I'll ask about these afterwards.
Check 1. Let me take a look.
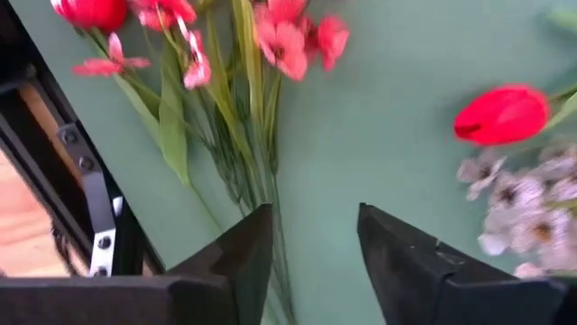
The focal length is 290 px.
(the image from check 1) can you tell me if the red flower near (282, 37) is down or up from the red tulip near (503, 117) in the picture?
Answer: up
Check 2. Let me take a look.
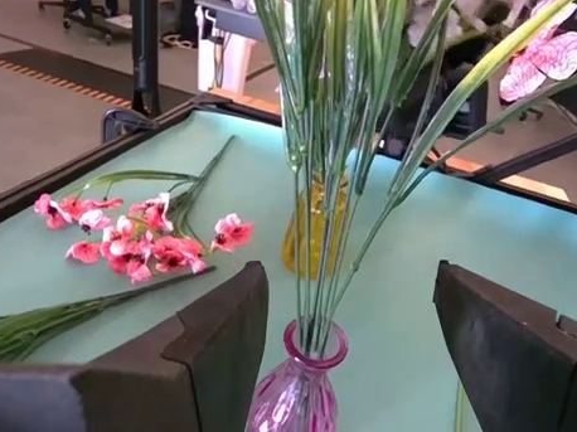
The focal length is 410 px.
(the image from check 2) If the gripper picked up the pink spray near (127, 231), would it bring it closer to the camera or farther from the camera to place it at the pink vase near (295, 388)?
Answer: closer
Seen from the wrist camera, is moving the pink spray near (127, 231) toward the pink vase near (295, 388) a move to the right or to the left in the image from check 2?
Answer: right
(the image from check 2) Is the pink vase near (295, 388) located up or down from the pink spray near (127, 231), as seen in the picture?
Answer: down
